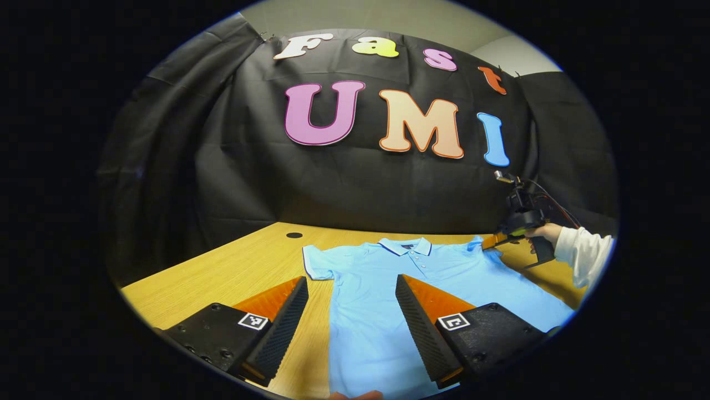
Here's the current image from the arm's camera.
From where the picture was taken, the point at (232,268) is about 27cm away.
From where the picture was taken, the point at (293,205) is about 64cm away.
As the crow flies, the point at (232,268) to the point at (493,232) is 92cm.
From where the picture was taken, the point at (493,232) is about 60cm away.
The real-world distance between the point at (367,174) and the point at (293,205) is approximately 30cm.
